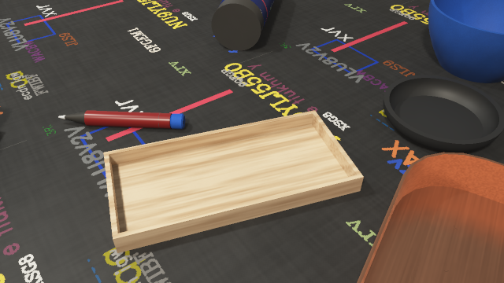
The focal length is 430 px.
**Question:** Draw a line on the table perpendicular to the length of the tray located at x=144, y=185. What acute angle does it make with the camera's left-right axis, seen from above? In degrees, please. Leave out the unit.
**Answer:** 71

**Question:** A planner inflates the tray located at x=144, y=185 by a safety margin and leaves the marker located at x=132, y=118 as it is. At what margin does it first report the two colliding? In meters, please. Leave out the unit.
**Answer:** 0.019

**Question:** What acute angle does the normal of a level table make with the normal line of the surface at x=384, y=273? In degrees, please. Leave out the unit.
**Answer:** 0

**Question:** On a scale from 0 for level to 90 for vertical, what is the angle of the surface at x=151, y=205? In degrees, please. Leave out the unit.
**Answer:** 0

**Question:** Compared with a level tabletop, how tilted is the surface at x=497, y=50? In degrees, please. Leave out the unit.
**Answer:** 77

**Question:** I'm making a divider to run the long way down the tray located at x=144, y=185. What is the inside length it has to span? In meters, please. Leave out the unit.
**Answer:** 0.140

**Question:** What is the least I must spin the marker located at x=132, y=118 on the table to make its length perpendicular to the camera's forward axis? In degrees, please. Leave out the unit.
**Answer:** 3

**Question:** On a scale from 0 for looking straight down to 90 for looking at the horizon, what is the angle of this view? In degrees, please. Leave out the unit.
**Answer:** 49

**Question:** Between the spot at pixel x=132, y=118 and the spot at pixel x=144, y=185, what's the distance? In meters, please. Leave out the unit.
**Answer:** 0.061

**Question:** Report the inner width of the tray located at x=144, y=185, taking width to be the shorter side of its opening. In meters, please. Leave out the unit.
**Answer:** 0.064

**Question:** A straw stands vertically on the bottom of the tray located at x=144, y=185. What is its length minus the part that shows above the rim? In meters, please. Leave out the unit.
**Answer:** 0.010

